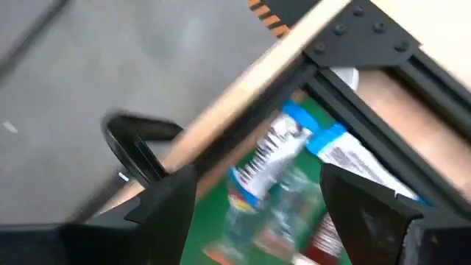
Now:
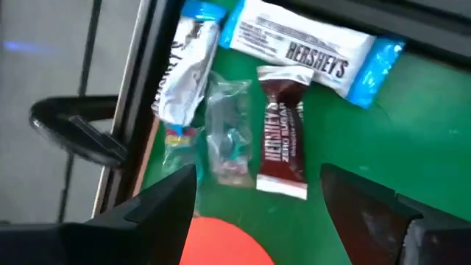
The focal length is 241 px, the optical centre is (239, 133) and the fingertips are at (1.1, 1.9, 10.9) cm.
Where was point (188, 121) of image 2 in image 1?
[262, 196]
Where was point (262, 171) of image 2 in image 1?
[305, 253]
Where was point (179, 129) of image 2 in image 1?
[253, 200]
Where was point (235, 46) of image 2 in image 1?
[322, 158]
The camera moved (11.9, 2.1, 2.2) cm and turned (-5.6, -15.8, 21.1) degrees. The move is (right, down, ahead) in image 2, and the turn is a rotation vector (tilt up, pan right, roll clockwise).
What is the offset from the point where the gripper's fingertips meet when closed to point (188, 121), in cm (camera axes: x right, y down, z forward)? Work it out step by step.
Same point in image 1: (262, 196)
Lens distortion: small
Corrected for the turn = (262, 196) rotated by (5.6, 15.8, -21.1) degrees = (349, 150)
Shift in x = 349 - 188 = 161 px
Pixels from centre = 349 - 239 = 110 px
Depth = (focal length · move right - pixels from centre · move ahead) / shift = (241 · 11.9 - 110 · 2.2) / 161 = (2867.9 - 242) / 161 = 2625.9 / 161 = 16.3 cm
Right of the camera = (x - centre x) · depth / focal length = (188 - 239) · 16.3 / 241 = -3.4 cm
Down from the camera = (y - centre y) · depth / focal length = (121 - 133) · 16.3 / 241 = -0.8 cm
Offset = (right, down, depth) - fingertips = (-3.4, -0.8, 16.3) - (1.1, 1.9, 10.9) = (-4.5, -2.7, 5.4) cm
Between the fingers? no
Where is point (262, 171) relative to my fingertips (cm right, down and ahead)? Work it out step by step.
Same point in image 1: (305, 253)
Lens distortion: small
Corrected for the turn = (305, 253) rotated by (5.6, 15.8, -21.1) degrees = (420, 193)
Shift in x = 420 - 262 = 158 px
Pixels from centre = 420 - 239 = 181 px
Depth = (focal length · move right - pixels from centre · move ahead) / shift = (241 · 11.9 - 181 · 2.2) / 158 = (2867.9 - 398.2) / 158 = 2469.7 / 158 = 15.6 cm
Right of the camera = (x - centre x) · depth / focal length = (262 - 239) · 15.6 / 241 = 1.5 cm
Down from the camera = (y - centre y) · depth / focal length = (171 - 133) · 15.6 / 241 = 2.5 cm
Offset = (right, down, depth) - fingertips = (1.5, 2.5, 15.6) - (1.1, 1.9, 10.9) = (0.4, 0.6, 4.7) cm
Between the fingers? no
